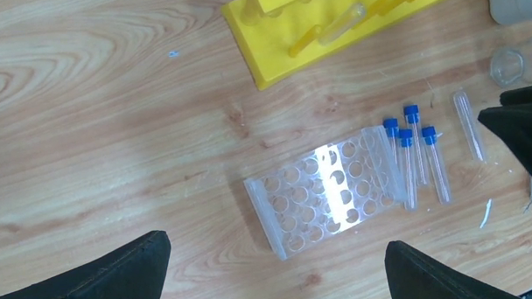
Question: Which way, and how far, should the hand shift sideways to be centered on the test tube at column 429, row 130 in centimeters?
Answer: Right: 15.0 centimetres.

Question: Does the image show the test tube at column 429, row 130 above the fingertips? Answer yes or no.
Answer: Yes.

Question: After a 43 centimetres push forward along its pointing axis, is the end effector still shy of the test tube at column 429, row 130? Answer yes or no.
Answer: No.

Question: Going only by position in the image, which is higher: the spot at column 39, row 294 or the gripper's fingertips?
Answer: The gripper's fingertips.

